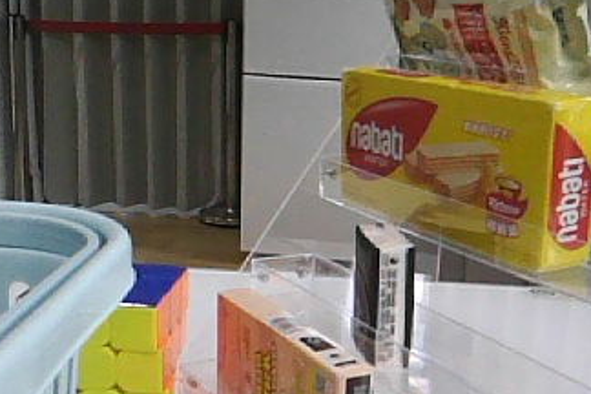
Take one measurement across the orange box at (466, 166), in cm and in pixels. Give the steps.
Real span ≈ 9.1 cm
Opposite edges: (457, 240), (478, 83)
Span in the image = √((478 − 457)² + (240 − 83)²) = 158 px
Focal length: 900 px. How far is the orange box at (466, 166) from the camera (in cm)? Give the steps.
Depth = focal length × real span ÷ span in the image = 900 × 9.1 ÷ 158 = 51.8 cm
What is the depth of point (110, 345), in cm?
56.4
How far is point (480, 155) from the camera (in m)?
0.498
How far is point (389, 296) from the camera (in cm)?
50.8
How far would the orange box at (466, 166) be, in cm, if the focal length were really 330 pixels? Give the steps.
Depth = focal length × real span ÷ span in the image = 330 × 9.1 ÷ 158 = 19.0 cm
